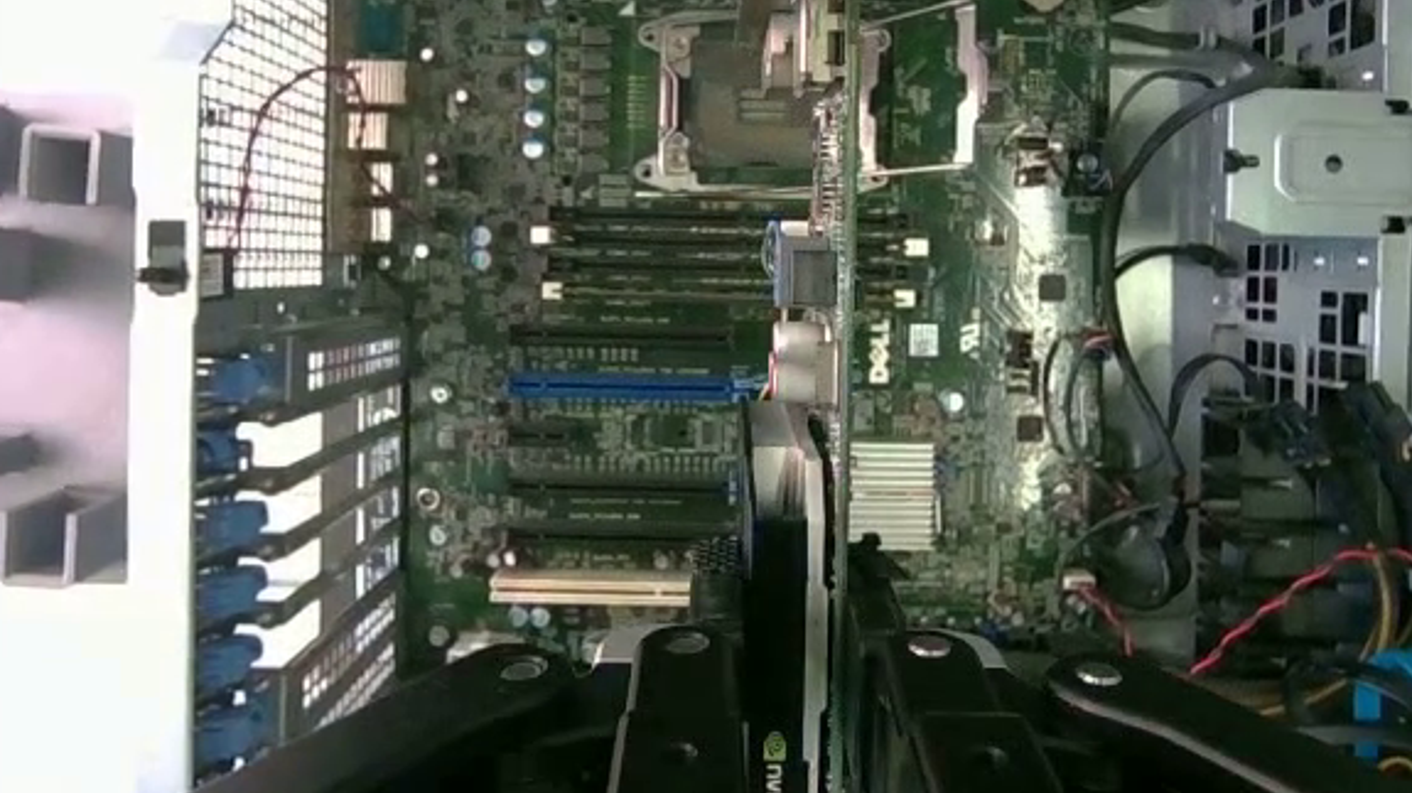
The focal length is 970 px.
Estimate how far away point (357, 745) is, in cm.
8.4
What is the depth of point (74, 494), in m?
0.402
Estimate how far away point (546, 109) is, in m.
0.395
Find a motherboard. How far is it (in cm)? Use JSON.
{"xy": [597, 155], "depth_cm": 39.4}
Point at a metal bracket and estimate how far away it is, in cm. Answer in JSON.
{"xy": [1319, 165], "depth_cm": 31.8}
